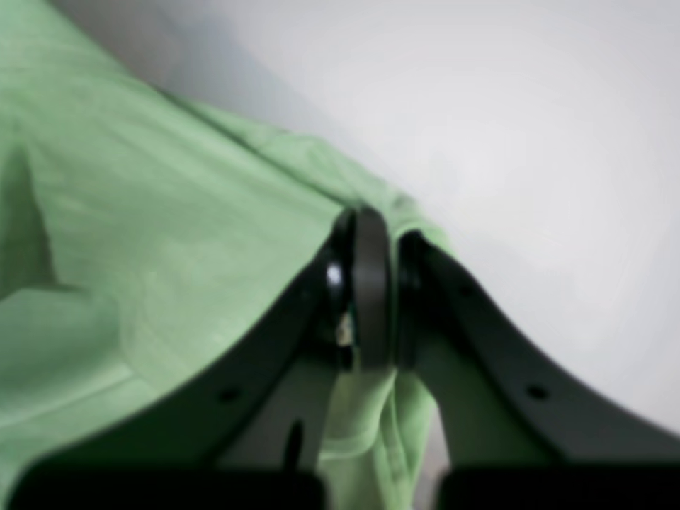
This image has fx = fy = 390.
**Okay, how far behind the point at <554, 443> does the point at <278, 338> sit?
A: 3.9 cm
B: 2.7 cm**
B: 2.7 cm

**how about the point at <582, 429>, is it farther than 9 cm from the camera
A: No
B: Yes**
A: No

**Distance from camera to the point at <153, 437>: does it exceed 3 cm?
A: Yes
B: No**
A: Yes

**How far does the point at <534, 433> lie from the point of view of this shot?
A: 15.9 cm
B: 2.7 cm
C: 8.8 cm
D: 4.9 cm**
D: 4.9 cm

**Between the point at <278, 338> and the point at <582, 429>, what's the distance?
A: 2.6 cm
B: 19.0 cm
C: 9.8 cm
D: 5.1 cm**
D: 5.1 cm

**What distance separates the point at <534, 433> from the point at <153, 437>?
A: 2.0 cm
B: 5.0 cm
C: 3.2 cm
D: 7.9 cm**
B: 5.0 cm

